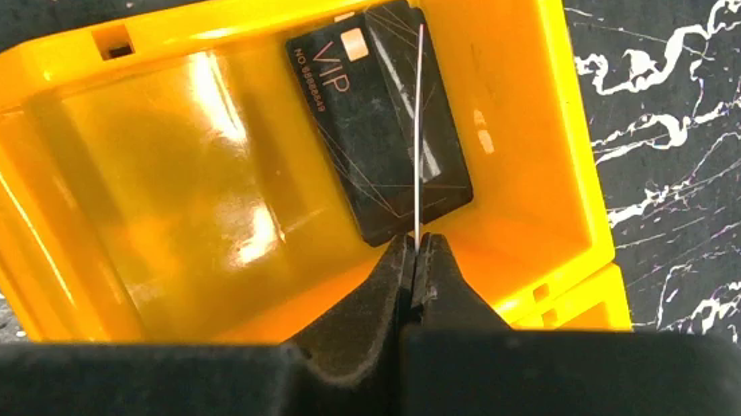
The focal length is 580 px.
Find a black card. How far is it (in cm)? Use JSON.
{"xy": [353, 57], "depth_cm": 22.7}
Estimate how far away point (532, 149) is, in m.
0.21
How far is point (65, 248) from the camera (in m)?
0.16
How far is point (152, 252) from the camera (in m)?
0.21
